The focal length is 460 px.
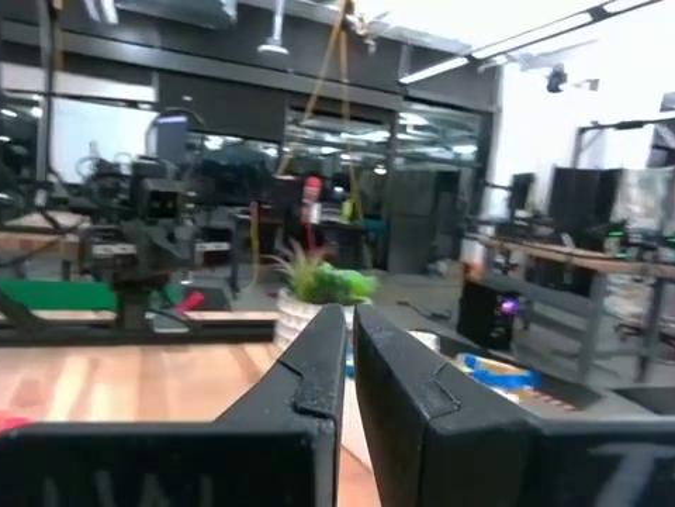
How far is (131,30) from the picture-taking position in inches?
184.62

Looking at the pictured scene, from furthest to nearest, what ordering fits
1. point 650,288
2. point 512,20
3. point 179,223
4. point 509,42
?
point 512,20
point 509,42
point 650,288
point 179,223

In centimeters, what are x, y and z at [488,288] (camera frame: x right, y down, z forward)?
(128.4, 29.3, 396.9)

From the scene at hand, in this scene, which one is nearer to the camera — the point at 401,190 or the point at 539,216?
the point at 539,216

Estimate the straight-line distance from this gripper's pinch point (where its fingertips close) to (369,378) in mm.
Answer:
25

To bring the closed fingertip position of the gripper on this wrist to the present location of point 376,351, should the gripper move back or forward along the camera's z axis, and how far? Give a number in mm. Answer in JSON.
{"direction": "back", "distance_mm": 29}

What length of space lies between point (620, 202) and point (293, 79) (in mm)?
3527

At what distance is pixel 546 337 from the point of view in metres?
4.10

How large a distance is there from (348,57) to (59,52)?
311.1cm

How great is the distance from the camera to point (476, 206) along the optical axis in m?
5.90

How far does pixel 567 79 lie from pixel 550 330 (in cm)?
307.9

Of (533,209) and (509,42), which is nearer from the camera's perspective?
(509,42)

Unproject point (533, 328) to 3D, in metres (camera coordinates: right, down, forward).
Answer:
(1.779, 0.684, 4.245)

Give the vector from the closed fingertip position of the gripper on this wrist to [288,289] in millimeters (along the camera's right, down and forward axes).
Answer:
(-75, 33, 546)

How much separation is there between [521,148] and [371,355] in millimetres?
6047

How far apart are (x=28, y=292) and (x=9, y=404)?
51.31 inches

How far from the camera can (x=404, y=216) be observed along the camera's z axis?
5737 mm

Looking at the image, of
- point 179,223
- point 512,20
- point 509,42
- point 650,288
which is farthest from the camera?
point 512,20

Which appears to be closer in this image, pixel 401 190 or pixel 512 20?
pixel 512 20

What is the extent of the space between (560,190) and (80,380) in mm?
4462

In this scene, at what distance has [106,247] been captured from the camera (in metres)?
0.53

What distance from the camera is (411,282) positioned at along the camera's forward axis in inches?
226.79

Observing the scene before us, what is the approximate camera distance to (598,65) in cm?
520.1

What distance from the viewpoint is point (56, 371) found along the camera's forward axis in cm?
57.8

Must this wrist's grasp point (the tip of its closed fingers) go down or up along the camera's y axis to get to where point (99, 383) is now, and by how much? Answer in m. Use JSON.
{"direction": "down", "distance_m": 0.146}

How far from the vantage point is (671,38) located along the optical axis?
4.61 metres

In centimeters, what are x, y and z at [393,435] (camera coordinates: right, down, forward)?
(0.9, 2.9, 7.3)
